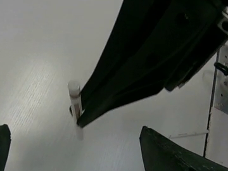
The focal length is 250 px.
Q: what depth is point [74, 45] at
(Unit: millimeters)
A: 506
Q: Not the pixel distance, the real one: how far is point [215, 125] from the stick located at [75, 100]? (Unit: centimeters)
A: 48.8
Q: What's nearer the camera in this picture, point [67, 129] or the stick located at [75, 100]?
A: stick located at [75, 100]
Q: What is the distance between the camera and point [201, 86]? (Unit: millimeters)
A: 627
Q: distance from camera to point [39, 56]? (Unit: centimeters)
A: 46.2
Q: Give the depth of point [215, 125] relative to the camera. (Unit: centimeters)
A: 59.8
